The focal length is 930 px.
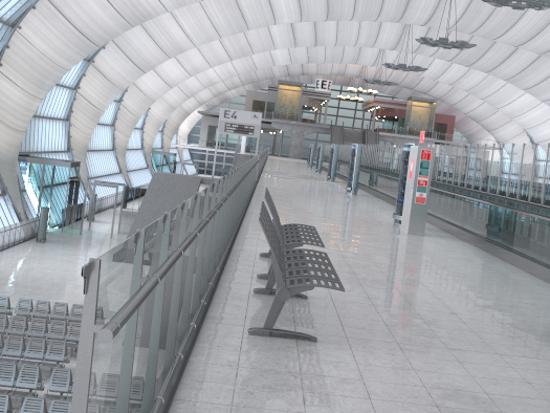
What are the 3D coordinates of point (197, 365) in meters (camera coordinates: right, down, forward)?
(-0.50, 1.02, 6.12)

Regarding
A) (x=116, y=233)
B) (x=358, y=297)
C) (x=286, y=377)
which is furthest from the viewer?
(x=116, y=233)

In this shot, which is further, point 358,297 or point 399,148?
point 399,148

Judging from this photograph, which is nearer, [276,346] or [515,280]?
[276,346]

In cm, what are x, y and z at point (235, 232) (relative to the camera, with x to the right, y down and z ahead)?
(-58, 37, 1383)

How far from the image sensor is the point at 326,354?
270 inches

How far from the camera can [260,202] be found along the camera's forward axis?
23.3 metres

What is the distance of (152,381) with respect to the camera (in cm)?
479

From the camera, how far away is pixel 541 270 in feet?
44.2

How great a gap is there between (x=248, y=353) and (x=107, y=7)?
42.8 meters

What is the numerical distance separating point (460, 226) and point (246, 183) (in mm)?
4705

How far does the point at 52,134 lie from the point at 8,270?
83.0 ft

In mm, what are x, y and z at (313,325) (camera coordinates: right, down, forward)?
(332, 1001, 7930)

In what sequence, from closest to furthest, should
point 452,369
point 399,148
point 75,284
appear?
point 452,369 < point 75,284 < point 399,148

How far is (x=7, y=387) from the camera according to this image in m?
21.8

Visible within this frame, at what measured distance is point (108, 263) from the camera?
3.16m

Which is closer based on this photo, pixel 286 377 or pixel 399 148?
pixel 286 377

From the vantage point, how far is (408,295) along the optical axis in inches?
407

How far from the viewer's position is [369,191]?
1481 inches

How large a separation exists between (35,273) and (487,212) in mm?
25973

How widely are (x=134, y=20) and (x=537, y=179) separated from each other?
112ft

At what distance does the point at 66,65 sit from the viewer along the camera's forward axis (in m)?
49.9

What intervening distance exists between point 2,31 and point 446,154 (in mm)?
24648
